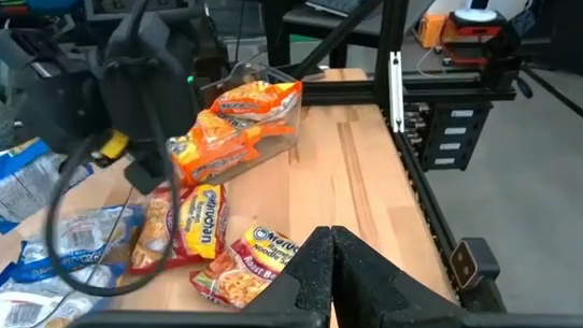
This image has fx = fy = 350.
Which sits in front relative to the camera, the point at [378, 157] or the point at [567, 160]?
the point at [378, 157]
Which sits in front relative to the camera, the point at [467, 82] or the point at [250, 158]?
the point at [250, 158]
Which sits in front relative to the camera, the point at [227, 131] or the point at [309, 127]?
the point at [227, 131]
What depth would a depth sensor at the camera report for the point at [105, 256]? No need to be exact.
approx. 408 mm
